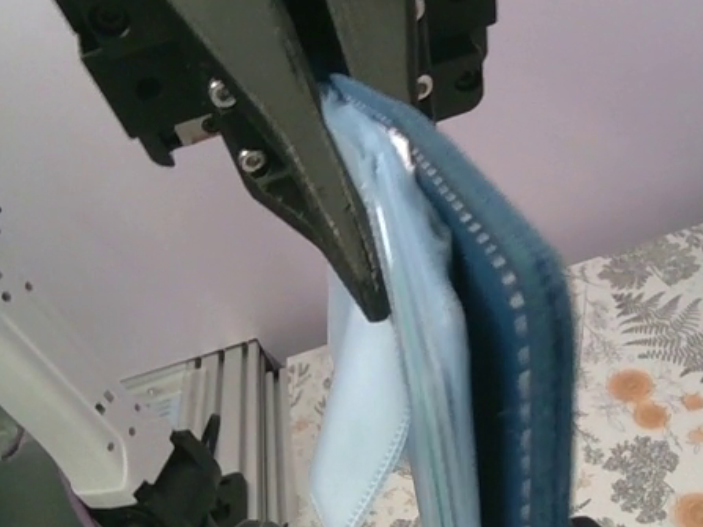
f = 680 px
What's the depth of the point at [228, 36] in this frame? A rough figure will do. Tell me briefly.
From where the picture was taken, the point at [228, 36] is about 13 centimetres away.

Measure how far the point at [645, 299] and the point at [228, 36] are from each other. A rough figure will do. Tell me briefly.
The real-world distance between the point at [645, 299] and the point at [228, 36] is approximately 65 centimetres.

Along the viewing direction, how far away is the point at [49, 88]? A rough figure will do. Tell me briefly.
Along the camera's viewing axis, the point at [49, 88] is 66 centimetres out.

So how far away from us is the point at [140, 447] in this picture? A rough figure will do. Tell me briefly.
The point at [140, 447] has a depth from the camera of 47 centimetres.

